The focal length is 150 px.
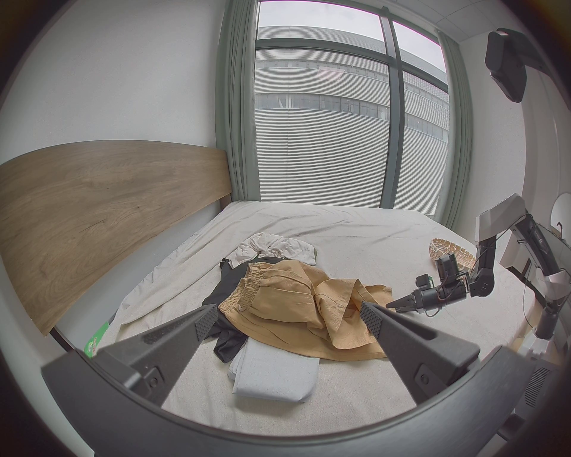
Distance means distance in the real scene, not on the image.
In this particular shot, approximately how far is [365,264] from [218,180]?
111.8cm

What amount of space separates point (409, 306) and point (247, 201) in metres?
1.34

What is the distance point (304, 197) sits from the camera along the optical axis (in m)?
1.50

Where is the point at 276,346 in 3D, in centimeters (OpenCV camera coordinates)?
(-1.8, 24.1, 26.8)

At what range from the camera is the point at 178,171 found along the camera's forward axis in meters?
0.66

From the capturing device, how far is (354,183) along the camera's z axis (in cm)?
144.5

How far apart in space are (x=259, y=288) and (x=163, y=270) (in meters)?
0.45

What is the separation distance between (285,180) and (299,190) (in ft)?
0.54

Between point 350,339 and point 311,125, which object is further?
point 311,125

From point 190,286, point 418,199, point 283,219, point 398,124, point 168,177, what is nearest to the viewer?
point 190,286

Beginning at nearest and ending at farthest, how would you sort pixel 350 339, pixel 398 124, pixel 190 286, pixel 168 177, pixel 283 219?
pixel 350 339, pixel 190 286, pixel 168 177, pixel 283 219, pixel 398 124

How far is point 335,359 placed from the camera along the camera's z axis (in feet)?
0.84

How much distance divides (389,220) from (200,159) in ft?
4.60

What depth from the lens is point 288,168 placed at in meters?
1.40

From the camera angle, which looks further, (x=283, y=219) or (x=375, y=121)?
(x=375, y=121)

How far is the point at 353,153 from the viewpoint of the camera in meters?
1.34

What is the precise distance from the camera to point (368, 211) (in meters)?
1.25

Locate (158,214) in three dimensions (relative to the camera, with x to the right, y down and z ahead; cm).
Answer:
(-53.4, -6.2, 53.4)

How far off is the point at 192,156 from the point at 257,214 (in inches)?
22.13

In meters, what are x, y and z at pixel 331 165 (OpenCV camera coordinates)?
(0.444, -0.605, 1.388)

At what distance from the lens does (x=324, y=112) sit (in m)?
1.20

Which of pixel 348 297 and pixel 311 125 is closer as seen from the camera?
pixel 348 297

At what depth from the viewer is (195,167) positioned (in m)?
0.80
